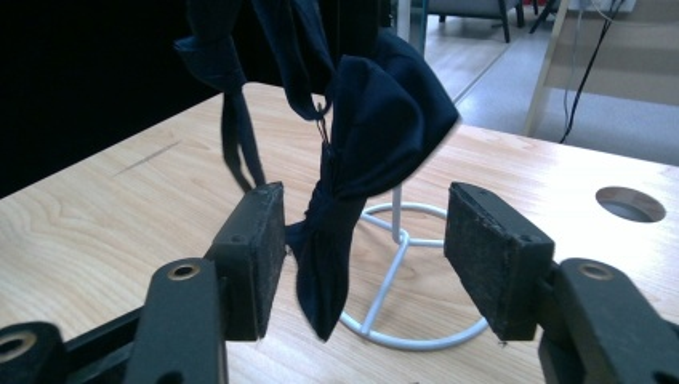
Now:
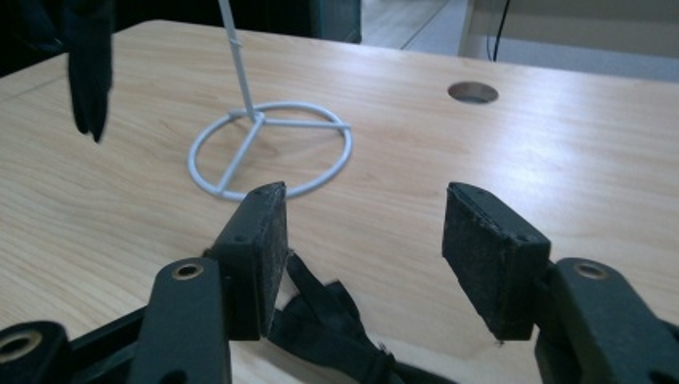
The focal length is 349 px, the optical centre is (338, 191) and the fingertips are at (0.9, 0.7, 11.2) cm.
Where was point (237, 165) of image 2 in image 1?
[383, 297]
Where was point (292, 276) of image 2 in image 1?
out of view
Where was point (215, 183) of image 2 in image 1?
[359, 317]
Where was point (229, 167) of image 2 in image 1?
[376, 298]
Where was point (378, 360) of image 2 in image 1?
out of view
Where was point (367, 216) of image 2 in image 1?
out of view
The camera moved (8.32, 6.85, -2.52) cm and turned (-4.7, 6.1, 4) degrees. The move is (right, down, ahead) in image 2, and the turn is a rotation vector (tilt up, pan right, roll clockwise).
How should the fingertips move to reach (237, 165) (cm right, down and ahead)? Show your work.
In image 1: (383, 297)
Lens distortion: small
Corrected for the turn = (383, 297) rotated by (4.7, -6.1, -4) degrees = (351, 264)
Shift in x = 351 - 237 = 114 px
Pixels from centre = 351 - 338 = 13 px
Depth = (focal length * move right - pixels from centre * move ahead) / shift = (349 * 8.32 - 13 * (-2.52)) / 114 = (2903.68 - (-32.76)) / 114 = 2936.44 / 114 = 25.8 cm
Right of the camera = (x - centre x) * depth / focal length = (237 - 338) * 25.8 / 349 = -7.5 cm
Down from the camera = (y - centre y) * depth / focal length = (165 - 191) * 25.8 / 349 = -1.9 cm
Offset = (right, down, depth) - fingertips = (-7.5, -1.9, 25.8) - (0.9, 0.7, 11.2) = (-8.4, -2.6, 14.6) cm
Between the fingers? no
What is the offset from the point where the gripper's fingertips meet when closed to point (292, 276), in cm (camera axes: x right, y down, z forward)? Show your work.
In image 1: out of view, so can't triangulate
Estimated depth ≈ 18.9 cm
Right of the camera = (x - centre x) * depth / focal length = (292 - 338) * 18.9 / 349 = -2.5 cm
Down from the camera = (y - centre y) * depth / focal length = (276 - 191) * 18.9 / 349 = 4.6 cm
Offset = (right, down, depth) - fingertips = (-2.5, 4.6, 18.9) - (0.9, 0.7, 11.2) = (-3.4, 3.9, 7.7) cm
Between the fingers? no
